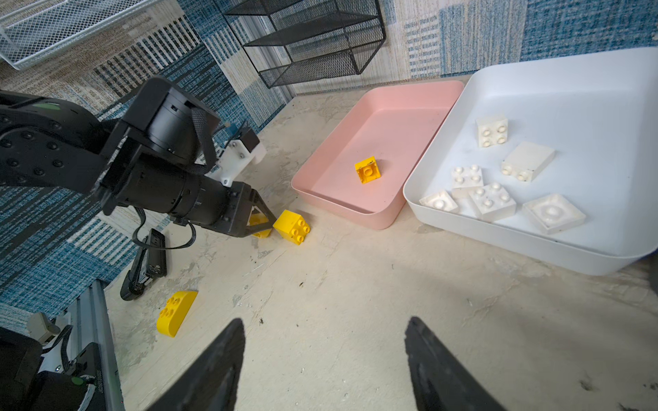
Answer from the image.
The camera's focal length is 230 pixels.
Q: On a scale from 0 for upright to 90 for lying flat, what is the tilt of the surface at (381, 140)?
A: approximately 90°
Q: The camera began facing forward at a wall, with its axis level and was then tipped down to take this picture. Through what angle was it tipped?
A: approximately 42°
